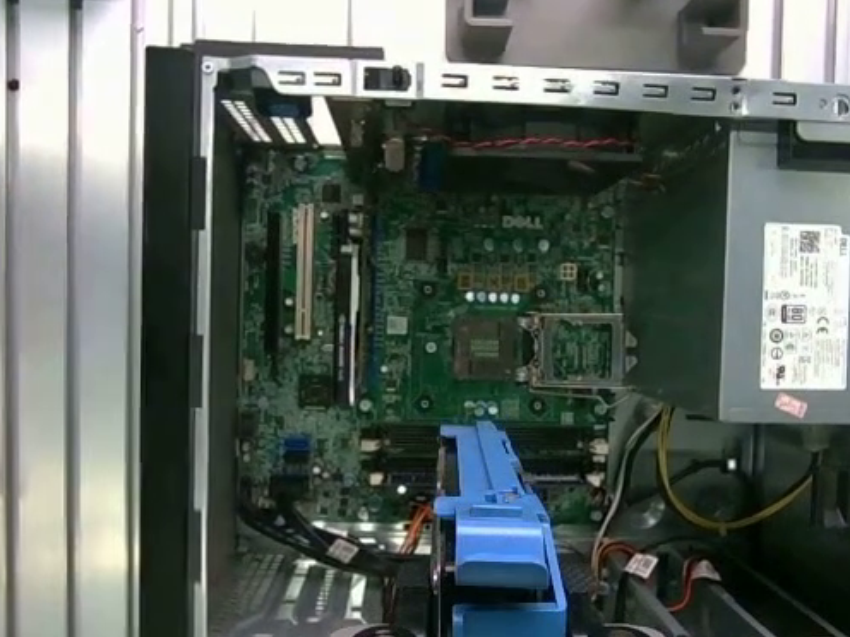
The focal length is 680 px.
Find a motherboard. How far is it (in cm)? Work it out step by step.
Position in the image: (407, 307)
Opposite edges: (428, 497), (435, 193)
Span in the image = √((435 - 428)² + (497 - 193)²) = 304 px
Actual span ≈ 19.9 cm
Distance from the camera = focal length · actual span / span in the image = 680 · 19.9 / 304 = 44.5 cm
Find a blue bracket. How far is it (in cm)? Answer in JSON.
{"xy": [509, 629], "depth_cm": 12.7}
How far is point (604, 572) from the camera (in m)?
0.439
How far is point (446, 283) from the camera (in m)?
0.448
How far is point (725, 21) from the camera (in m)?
0.442
